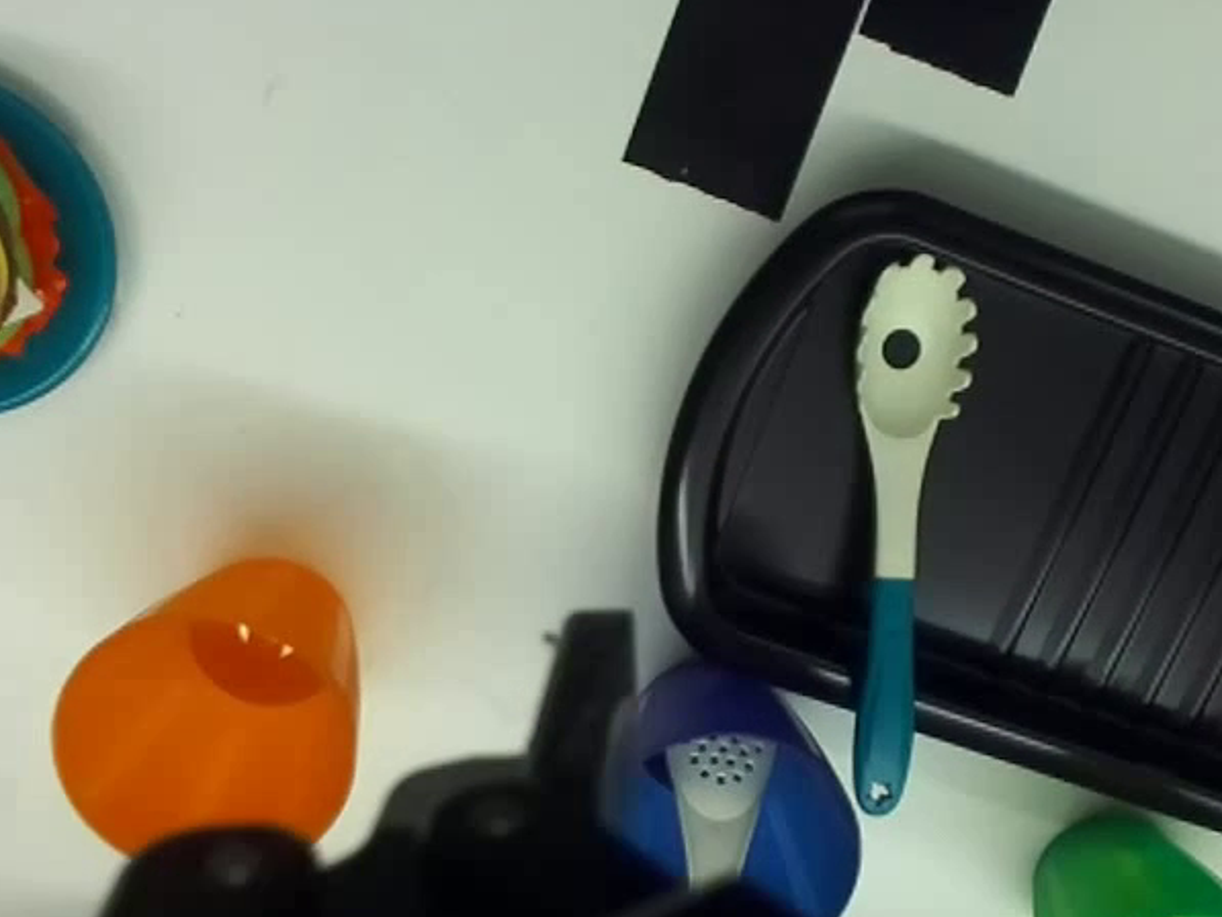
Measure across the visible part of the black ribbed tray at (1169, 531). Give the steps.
True size ≈ 15.0 cm
Edges: (983, 750), (1163, 293)
Size in the image = √((1163 − 983)² + (750 − 293)²) = 491 px
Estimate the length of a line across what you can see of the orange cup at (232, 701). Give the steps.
True size ≈ 7.9 cm
Edges: (53, 714), (360, 693)
Size in the image = √((360 − 53)² + (714 − 693)²) = 308 px
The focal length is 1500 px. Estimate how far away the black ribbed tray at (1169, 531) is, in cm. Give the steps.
Distance = focal length × true size / size in the image = 1500 × 15.0 / 491 = 45.8 cm
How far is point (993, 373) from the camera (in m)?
0.462
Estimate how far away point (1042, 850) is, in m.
0.514
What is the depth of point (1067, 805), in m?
0.510
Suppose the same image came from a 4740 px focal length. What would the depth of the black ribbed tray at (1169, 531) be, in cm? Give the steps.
Distance = focal length × true size / size in the image = 4740 × 15.0 / 491 = 144.8 cm
